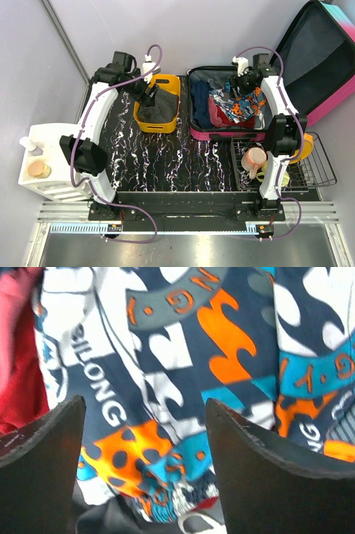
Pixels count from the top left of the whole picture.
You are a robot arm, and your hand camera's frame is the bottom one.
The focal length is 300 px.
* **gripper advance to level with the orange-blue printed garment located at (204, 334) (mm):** 80
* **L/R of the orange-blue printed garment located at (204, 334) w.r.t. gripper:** right
